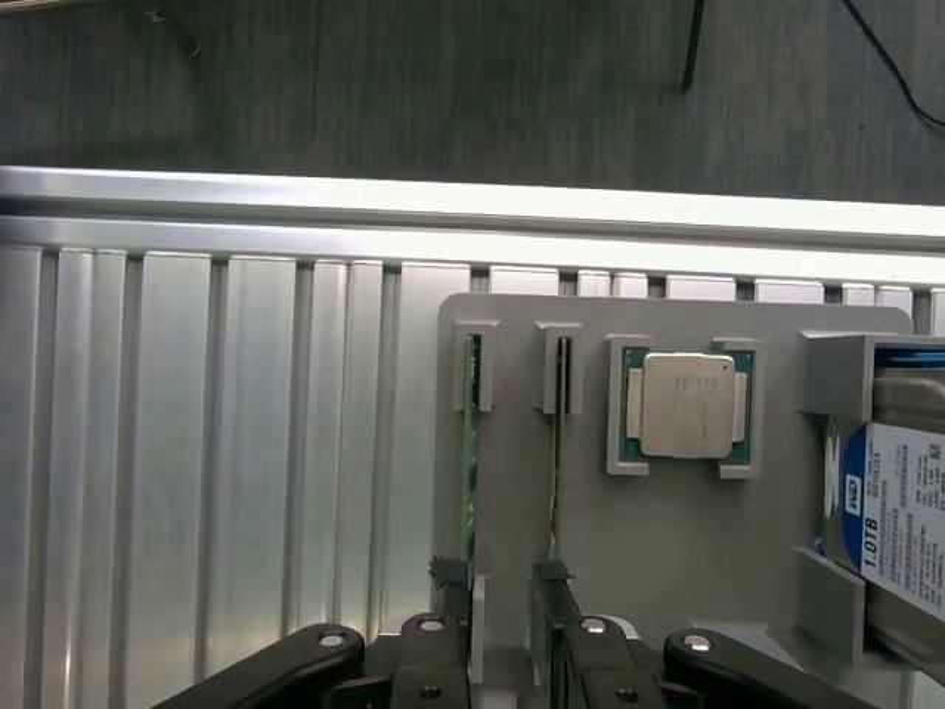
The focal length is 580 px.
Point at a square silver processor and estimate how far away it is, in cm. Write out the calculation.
Pixel: (687, 417)
Endpoints: (686, 457), (690, 353)
Apparent size = √((690 − 686)² + (457 − 353)²) = 104 px
Actual size ≈ 4.3 cm
Distance = focal length × actual size / apparent size = 580 × 4.3 / 104 = 24.0 cm
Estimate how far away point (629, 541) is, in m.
0.253
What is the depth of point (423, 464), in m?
0.259
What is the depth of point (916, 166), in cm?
111.0
